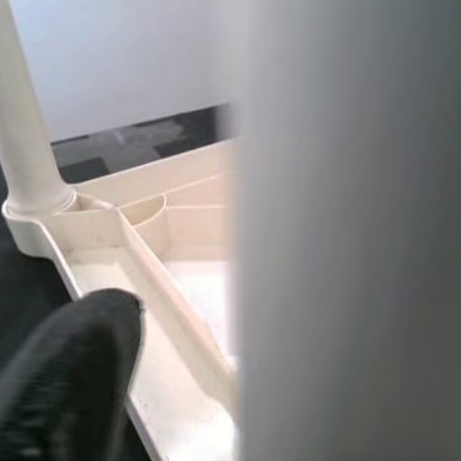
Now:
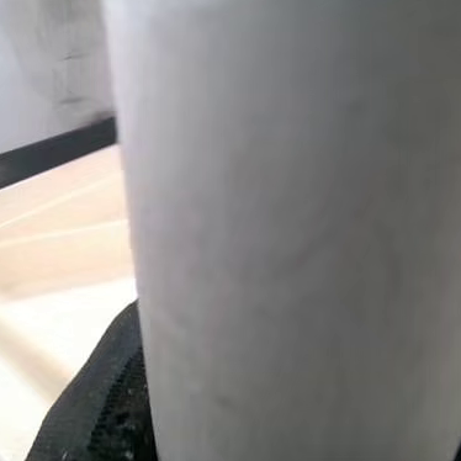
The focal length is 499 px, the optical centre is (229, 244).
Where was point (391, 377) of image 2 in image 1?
out of view
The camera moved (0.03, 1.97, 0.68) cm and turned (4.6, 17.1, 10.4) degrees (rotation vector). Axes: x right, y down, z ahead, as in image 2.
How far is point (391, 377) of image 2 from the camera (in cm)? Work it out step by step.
Same point in image 1: out of view, so can't triangulate
Depth by eye ~ 5.2 cm
